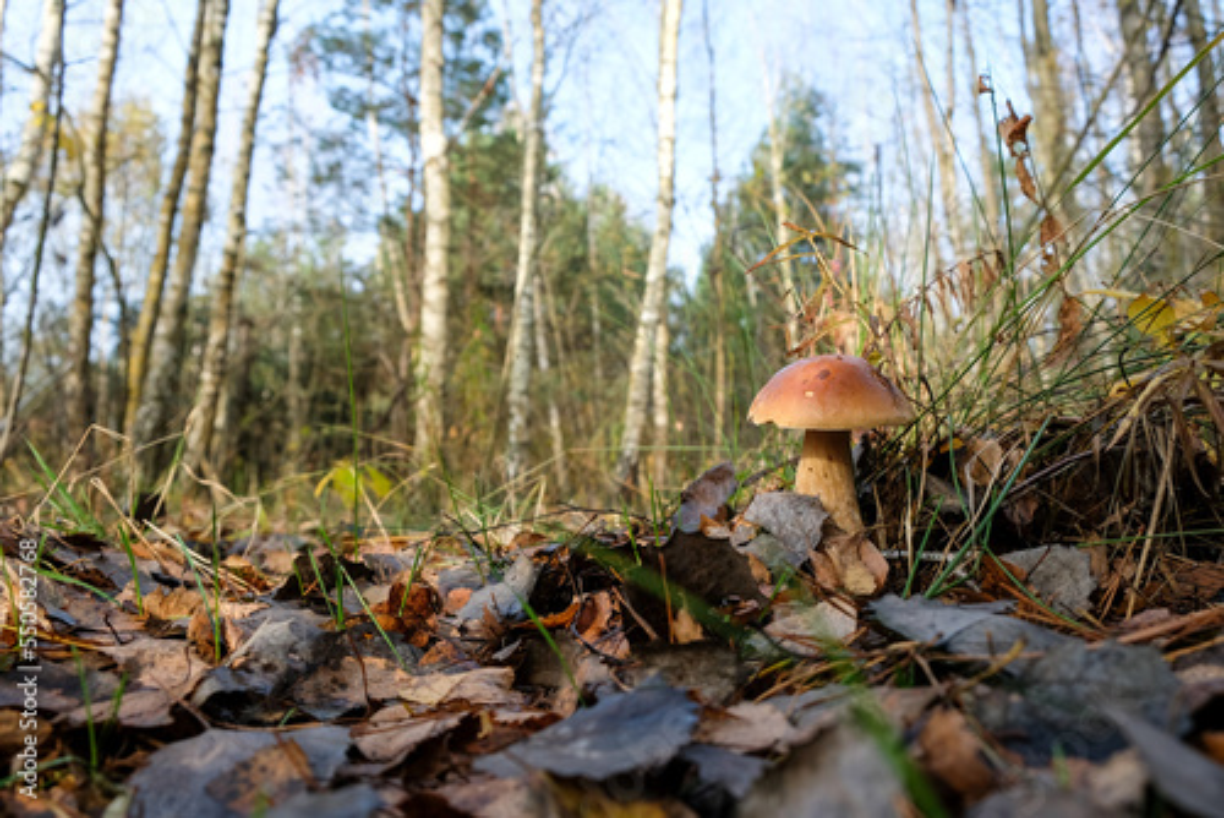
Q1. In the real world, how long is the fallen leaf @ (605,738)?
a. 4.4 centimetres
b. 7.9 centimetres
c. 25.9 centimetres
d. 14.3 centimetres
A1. b

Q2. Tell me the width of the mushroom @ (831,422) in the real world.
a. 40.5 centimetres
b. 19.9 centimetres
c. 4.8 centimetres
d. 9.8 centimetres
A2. d

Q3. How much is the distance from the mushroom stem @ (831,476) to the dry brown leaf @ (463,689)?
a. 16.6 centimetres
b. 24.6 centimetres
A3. b

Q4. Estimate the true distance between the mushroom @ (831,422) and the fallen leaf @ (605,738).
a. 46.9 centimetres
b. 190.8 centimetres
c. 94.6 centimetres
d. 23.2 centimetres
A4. d

